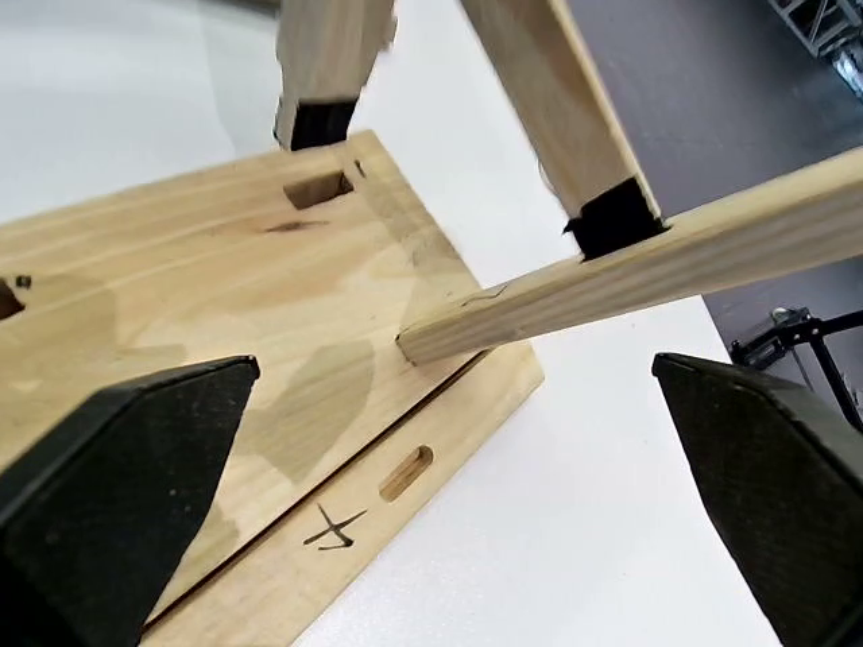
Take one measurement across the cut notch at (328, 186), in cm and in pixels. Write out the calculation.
Physical size ≈ 3.6 cm
Edge pixels: (288, 199), (350, 180)
Size in the image = sqrt((350 - 288)^2 + (199 - 180)^2) = 65 px
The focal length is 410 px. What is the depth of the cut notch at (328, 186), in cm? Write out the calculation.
Distance = focal length * physical size / size in the image = 410 * 3.6 / 65 = 22.7 cm
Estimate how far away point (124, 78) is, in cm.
20.4
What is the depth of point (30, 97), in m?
0.180
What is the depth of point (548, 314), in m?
0.147
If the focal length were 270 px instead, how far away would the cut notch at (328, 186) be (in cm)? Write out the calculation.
Distance = focal length * physical size / size in the image = 270 * 3.6 / 65 = 15.0 cm
